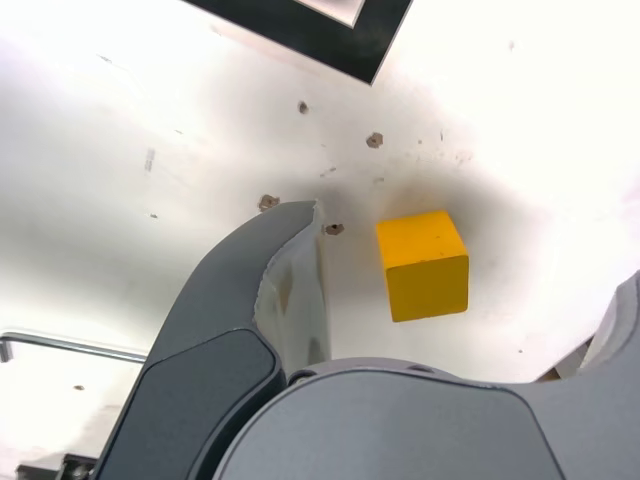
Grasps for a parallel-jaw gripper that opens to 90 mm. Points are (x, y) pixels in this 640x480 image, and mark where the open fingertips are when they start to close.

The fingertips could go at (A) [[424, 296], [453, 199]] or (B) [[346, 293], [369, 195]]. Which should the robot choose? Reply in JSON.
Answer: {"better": "A", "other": "slips"}

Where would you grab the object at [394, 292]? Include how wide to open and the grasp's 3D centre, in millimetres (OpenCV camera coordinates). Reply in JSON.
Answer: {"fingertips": [[359, 263], [472, 245]], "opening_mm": 62, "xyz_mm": [54, 8, 215]}

